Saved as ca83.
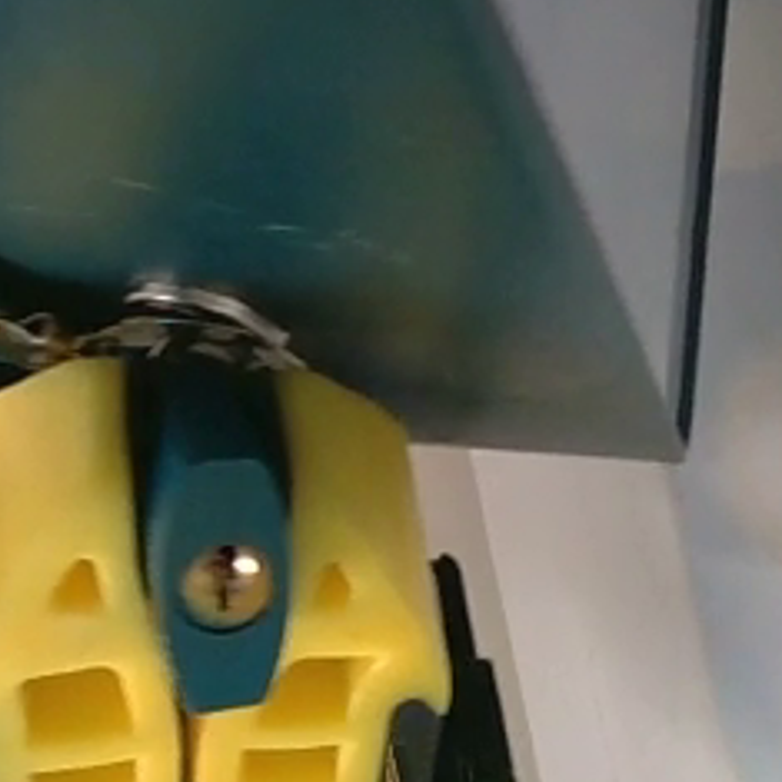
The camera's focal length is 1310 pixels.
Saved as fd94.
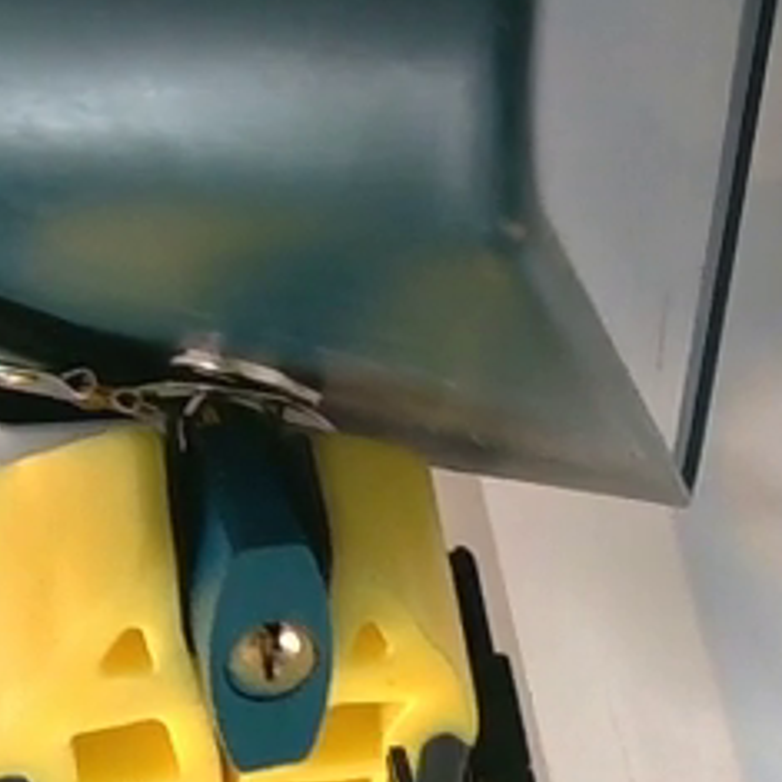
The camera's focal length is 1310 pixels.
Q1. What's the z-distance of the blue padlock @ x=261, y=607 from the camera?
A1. ~11.5 centimeters

